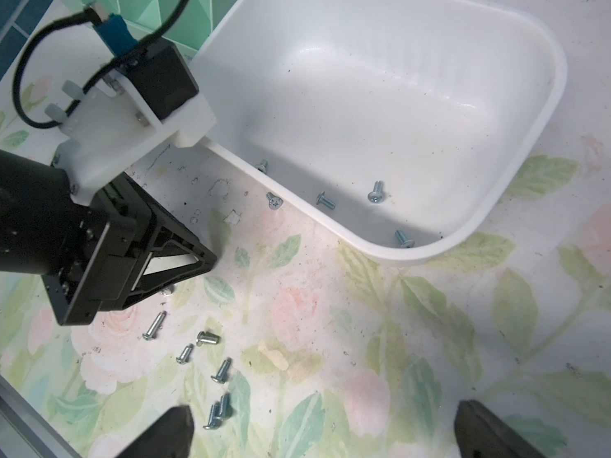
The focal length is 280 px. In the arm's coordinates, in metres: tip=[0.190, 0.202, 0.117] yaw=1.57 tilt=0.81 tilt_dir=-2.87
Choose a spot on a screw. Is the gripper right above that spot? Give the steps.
Screw: at (376, 196)
Spot straight below the gripper: (358, 380)
Gap right in the picture ≈ 0.021 m
Gap up in the picture ≈ 0.129 m
Picture right, in the arm's axes = (cos(yaw), sin(yaw)) = (cos(1.57), sin(1.57)) = (0.001, 1.000)
Picture up, in the arm's axes = (-sin(yaw), cos(yaw)) = (-1.000, 0.001)
Move = gap right × picture right + gap up × picture up = 0.021 × (0.001, 1.000) + 0.129 × (-1.000, 0.001) = (-0.129, 0.021) m
Target = tip + move = (0.190, 0.202) + (-0.129, 0.021) = (0.061, 0.223) m
Length of the move = √((-0.129)² + 0.021²) = 0.131 m
Lined up (within 0.02 m)? 0.131 ≥ 0.02, so no
